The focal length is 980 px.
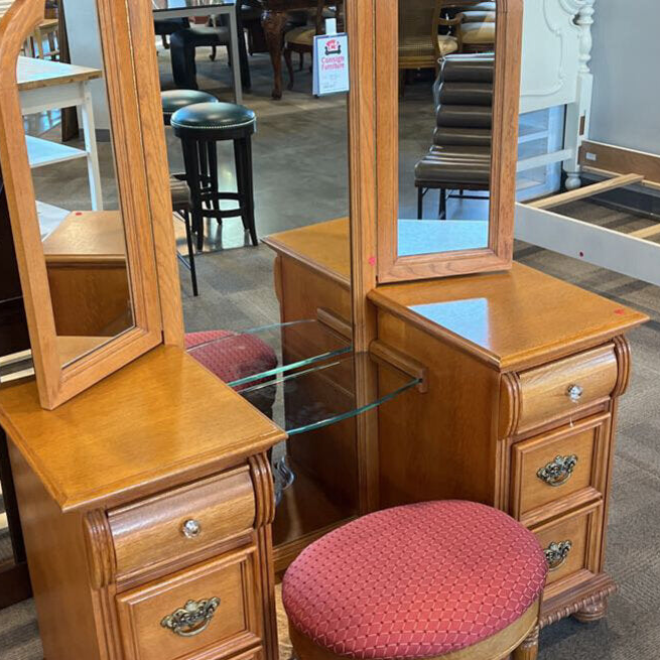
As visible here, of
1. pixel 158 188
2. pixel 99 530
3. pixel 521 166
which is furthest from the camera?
pixel 521 166

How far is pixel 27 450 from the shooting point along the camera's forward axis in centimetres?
149

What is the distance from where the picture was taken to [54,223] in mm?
1537

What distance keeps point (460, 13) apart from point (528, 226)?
2.16 meters

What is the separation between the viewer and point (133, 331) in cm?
174

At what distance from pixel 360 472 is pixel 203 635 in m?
0.66

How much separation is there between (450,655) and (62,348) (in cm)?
78

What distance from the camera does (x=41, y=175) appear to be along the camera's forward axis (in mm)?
1525

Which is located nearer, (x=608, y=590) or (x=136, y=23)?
(x=136, y=23)

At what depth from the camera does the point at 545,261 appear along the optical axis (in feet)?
13.8

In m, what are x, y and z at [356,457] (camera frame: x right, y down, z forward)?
(0.06, 0.27, 2.13)

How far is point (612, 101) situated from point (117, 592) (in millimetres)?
3912

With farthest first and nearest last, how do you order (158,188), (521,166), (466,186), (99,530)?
(521,166), (466,186), (158,188), (99,530)

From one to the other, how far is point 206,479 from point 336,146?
2.39ft

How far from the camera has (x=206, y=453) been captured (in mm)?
1462

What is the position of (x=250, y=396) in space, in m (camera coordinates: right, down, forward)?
(-0.15, 0.13, 1.90)

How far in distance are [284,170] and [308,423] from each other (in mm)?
492

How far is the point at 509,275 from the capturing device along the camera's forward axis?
207cm

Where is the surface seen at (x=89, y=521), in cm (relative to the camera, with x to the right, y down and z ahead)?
(-34, 27, 139)

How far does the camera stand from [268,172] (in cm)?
189

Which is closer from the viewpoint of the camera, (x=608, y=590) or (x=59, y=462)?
(x=59, y=462)

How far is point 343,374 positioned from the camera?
2.02 metres

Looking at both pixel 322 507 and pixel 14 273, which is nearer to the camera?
pixel 14 273
